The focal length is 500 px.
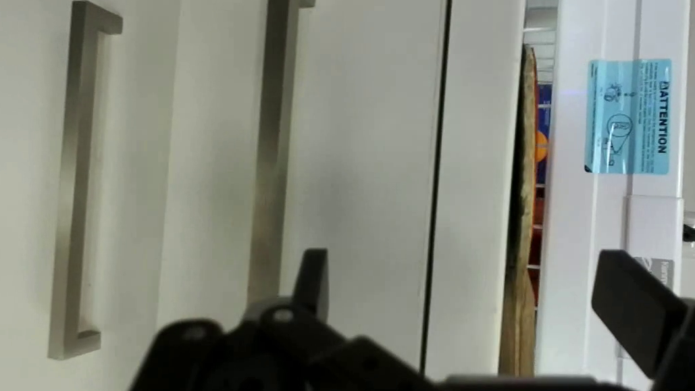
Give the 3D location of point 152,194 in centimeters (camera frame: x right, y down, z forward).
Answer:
(-13.9, -0.1, 36.0)

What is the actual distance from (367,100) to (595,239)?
9.48 inches

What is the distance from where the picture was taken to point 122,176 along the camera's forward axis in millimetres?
361

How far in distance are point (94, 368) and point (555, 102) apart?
1.380 feet

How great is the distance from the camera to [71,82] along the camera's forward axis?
0.344 m

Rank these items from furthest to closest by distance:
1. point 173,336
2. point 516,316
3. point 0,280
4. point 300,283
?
point 0,280 → point 516,316 → point 300,283 → point 173,336

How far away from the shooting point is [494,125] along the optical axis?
0.260 meters

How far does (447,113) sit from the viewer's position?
268 millimetres

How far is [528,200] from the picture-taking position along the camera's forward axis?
0.270m

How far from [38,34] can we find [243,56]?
0.650ft

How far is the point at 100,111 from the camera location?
14.14 inches

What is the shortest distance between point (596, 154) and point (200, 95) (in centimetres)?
31.2

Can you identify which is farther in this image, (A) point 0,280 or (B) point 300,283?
(A) point 0,280

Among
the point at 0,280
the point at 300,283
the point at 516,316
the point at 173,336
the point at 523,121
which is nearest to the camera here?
the point at 173,336

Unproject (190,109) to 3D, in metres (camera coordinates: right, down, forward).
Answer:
(-0.096, -0.053, 0.311)

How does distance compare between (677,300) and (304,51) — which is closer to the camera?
(677,300)

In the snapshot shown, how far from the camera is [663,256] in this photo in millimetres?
379

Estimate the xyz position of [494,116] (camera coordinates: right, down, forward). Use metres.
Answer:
(0.078, -0.042, 0.260)

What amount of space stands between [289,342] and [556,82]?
391 mm

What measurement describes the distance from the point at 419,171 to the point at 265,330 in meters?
0.177

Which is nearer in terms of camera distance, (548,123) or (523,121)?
(523,121)

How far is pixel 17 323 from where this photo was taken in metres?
0.391

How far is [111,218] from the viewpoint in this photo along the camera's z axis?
36.2cm
